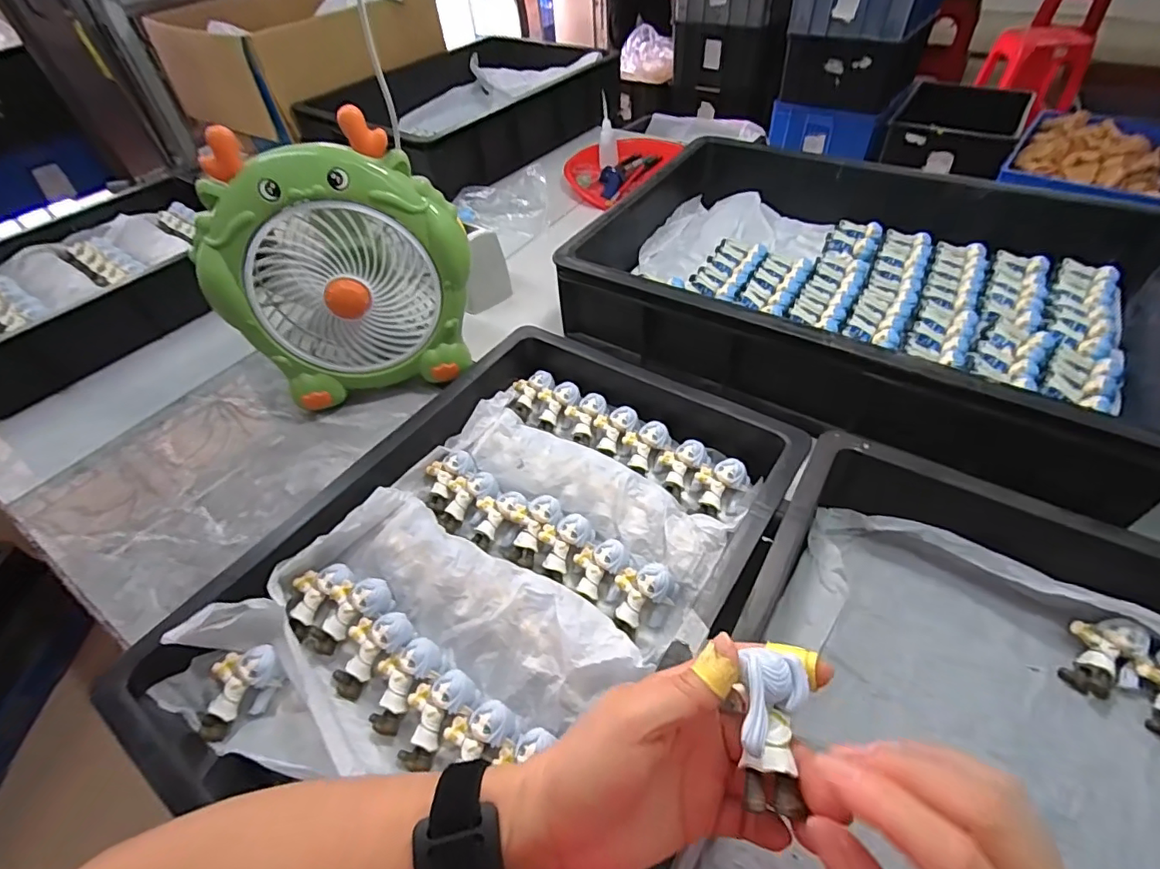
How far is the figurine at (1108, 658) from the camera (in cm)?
38.2
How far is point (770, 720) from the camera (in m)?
0.209
